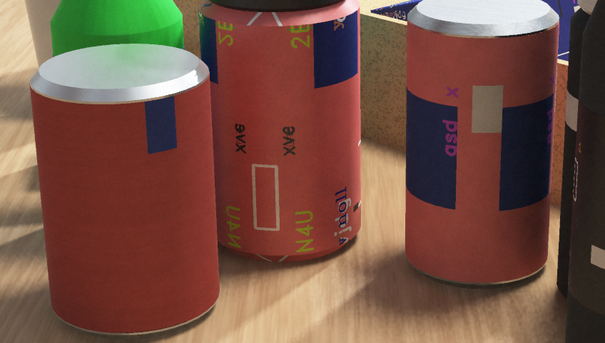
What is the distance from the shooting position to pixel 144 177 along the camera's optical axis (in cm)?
53.2

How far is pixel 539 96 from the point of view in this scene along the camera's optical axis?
22.46 inches

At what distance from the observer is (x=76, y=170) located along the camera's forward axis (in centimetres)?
53.2

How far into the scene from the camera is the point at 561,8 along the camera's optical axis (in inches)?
30.89

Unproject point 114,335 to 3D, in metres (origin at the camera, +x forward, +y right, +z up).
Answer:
(0.556, -0.078, -0.068)

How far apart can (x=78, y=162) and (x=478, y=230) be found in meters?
0.177

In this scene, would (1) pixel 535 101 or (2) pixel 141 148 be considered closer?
(2) pixel 141 148

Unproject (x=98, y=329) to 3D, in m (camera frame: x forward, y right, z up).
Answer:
(0.556, -0.085, -0.066)

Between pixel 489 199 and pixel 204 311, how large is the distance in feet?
0.435

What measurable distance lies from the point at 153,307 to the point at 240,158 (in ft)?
0.298

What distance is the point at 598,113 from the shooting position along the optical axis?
0.465 metres

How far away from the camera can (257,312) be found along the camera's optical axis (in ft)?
1.905

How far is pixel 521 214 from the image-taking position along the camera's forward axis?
0.585m

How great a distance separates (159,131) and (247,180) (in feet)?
0.300

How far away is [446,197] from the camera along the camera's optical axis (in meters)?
0.583

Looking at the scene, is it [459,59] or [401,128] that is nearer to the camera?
[459,59]

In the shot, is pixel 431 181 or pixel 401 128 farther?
pixel 401 128

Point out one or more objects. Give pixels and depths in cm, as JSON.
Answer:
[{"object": "can", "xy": [479, 139], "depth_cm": 56.9}]
